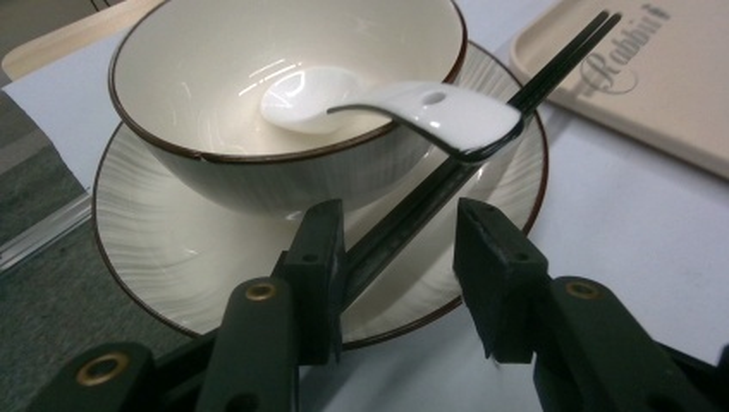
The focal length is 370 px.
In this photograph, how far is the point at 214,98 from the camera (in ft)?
0.501

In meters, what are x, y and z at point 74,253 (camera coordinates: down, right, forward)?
(0.122, -0.754, 0.963)

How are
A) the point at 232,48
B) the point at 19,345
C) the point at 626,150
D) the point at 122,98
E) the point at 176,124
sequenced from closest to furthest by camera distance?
the point at 122,98, the point at 176,124, the point at 232,48, the point at 626,150, the point at 19,345

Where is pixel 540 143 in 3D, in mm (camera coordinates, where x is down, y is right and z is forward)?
(-24, 68, 144)

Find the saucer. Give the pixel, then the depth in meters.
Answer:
(172, 256), 0.148 meters

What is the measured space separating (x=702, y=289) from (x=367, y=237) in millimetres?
135

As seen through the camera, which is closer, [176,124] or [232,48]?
[176,124]

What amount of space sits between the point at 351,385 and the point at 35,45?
1.395ft

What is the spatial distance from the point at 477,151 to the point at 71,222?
49.25 inches

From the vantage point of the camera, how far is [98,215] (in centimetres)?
14.3

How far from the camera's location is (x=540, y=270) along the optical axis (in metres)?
0.071

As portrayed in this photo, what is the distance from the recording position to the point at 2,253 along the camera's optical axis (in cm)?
96.5

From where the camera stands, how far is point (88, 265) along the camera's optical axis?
94.2 cm

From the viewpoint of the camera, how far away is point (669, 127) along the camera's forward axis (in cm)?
18.4

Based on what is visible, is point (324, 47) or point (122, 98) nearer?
point (122, 98)

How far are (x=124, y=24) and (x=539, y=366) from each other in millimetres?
432

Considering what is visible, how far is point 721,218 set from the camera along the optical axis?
0.156 metres

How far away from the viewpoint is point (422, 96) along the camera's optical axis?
8.8 cm

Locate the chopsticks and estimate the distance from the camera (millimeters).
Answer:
(446, 175), 116 millimeters
